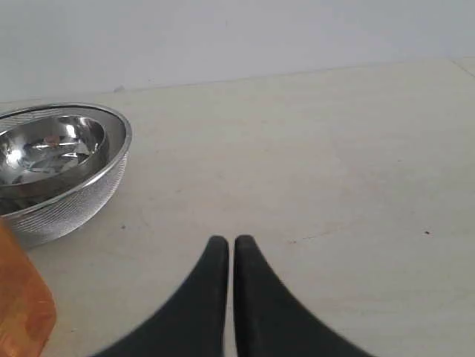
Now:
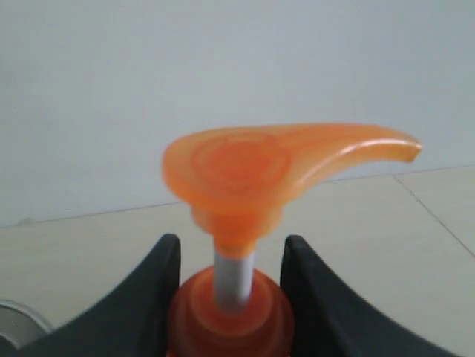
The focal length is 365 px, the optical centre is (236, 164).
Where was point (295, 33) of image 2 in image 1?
out of view
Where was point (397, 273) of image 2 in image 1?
[423, 117]
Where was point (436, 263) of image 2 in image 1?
[466, 112]
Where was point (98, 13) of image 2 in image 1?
out of view
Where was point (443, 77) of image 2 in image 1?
out of view
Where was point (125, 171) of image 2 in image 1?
[188, 37]
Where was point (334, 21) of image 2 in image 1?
out of view
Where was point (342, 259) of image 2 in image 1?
[371, 109]
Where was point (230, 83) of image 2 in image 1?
out of view
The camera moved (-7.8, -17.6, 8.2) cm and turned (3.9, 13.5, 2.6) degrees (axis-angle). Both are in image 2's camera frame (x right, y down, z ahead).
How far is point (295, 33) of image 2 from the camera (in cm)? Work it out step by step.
Match in image 1: out of view, so can't triangulate
Depth: about 46.9 cm
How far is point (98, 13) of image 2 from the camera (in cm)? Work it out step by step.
Match in image 1: out of view, so can't triangulate
Depth: about 41.2 cm
